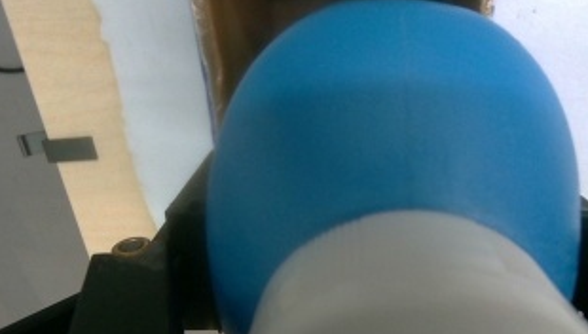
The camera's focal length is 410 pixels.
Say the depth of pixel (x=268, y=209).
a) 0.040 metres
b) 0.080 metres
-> b
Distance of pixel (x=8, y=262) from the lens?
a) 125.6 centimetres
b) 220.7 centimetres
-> a
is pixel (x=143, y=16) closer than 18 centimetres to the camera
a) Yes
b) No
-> b
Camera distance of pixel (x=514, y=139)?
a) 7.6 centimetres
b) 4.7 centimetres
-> a
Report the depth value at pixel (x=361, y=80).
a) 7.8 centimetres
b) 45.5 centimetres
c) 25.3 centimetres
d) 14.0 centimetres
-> a
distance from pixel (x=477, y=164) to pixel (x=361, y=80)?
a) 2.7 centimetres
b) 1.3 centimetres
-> a
